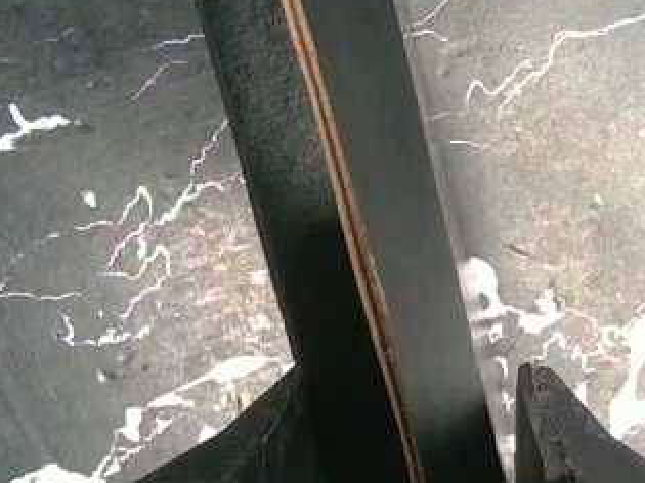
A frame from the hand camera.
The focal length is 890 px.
Please tell me the depth of pixel 216,369 as seen from the camera.
20.5 centimetres
Pixel 312,289 and pixel 121,434: which of them is farther from the lens?
Pixel 121,434
So is pixel 469,93 further from the camera than 7.7 centimetres, would you say? True or false?
True
So how far away from us is pixel 334,168 in this picture?
10.7 centimetres
Report the point-to-point distance between pixel 117,68 and pixel 469,93.
7.6 centimetres
Next, the distance between pixel 121,434 and pixel 312,289.
10.7 centimetres
From where this photo was taken, how far away is pixel 117,68?
20.1 centimetres
